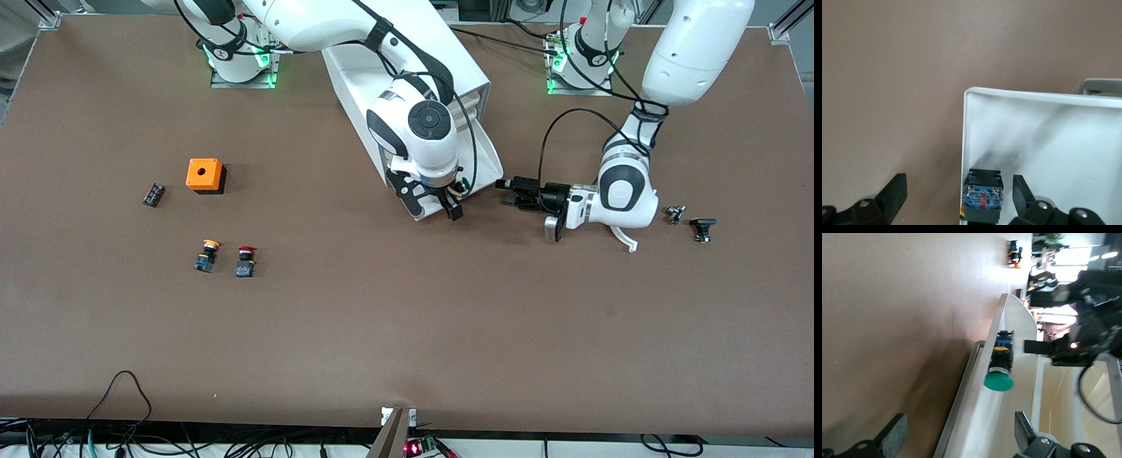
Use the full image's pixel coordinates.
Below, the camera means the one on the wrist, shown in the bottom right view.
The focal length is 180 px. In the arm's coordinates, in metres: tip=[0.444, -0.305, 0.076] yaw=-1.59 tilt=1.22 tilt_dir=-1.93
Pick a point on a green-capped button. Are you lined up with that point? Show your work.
Green-capped button: pixel (1000, 368)
Where the gripper would land if lowered straight down: (890, 396)
Error right in the image ≈ 0.075 m
Error up in the image ≈ 0.011 m
Image right, in the arm's axes = (cos(yaw), sin(yaw)) = (cos(-1.59), sin(-1.59)) = (-0.019, -1.000)
Image up, in the arm's axes = (-sin(yaw), cos(yaw)) = (1.000, -0.019)
Move = error right × image right + error up × image up = 0.075 × (-0.019, -1.000) + 0.011 × (1.000, -0.019) = (0.010, -0.075) m
Target = tip + move = (0.444, -0.305) + (0.010, -0.075) = (0.454, -0.380) m
Distance to move = √(0.010² + (-0.075)²) = 0.076 m
Lined up (within 0.02 m)? 0.076 ≥ 0.02, so no
